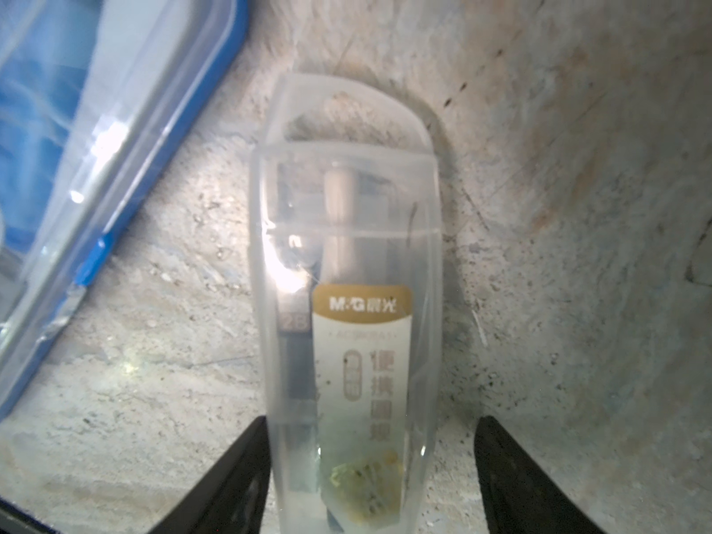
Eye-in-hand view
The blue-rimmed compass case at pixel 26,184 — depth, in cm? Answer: The depth is 6.7 centimetres.
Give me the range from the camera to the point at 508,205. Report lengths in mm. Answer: About 79 millimetres.
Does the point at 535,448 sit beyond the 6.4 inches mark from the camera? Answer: Nope
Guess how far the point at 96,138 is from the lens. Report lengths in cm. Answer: Approximately 6.4 centimetres.
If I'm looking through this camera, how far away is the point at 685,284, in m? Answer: 0.082 metres from the camera.
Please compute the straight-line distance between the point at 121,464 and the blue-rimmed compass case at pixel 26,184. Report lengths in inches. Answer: Looks like 3.7 inches.
